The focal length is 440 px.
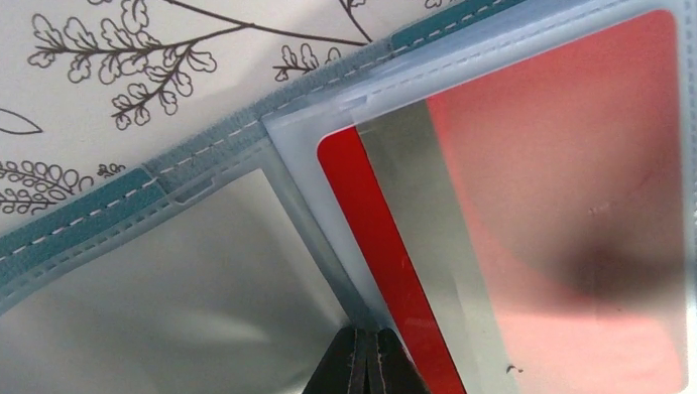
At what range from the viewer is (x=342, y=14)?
0.070m

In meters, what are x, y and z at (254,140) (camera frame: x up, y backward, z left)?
(0.009, -0.070, 0.015)

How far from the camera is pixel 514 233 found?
0.075 m

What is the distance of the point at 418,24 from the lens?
0.074m

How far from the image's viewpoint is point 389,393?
0.064 metres

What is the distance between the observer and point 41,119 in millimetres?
66

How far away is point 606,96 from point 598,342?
0.170ft

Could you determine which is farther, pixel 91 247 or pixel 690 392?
pixel 690 392

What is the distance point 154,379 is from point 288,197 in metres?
0.045

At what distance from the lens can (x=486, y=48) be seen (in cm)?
6.2

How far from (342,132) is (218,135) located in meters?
0.021

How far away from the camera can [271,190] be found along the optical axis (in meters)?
0.073

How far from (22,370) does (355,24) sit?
0.268 ft

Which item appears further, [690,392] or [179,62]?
[690,392]

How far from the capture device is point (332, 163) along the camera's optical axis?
68mm

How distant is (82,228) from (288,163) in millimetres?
35

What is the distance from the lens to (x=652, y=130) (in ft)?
0.219

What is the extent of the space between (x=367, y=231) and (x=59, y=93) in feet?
0.168

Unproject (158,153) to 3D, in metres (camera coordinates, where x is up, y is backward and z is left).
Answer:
(0.007, -0.072, 0.031)

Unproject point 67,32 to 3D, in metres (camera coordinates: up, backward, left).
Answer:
(0.023, -0.062, 0.040)
